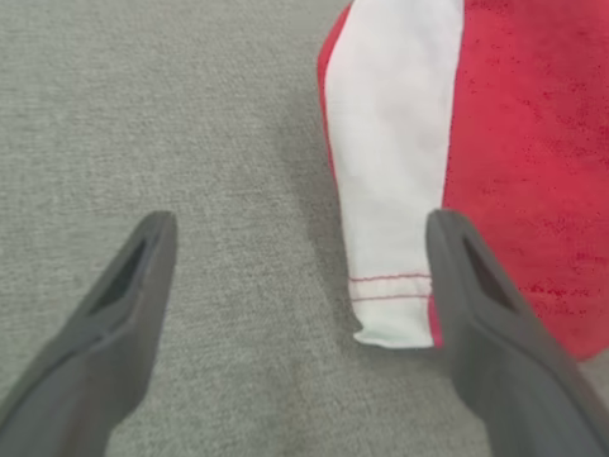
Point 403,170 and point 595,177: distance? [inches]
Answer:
1.9 inches.
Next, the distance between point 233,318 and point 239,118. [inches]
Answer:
3.4 inches.
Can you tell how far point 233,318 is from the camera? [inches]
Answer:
6.4 inches.
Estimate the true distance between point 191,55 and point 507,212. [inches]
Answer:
5.7 inches.
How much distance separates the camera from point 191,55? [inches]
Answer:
9.6 inches.
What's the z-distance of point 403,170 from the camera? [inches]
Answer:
6.4 inches.
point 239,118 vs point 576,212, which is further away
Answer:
Point 239,118.
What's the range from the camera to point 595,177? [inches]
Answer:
6.1 inches.
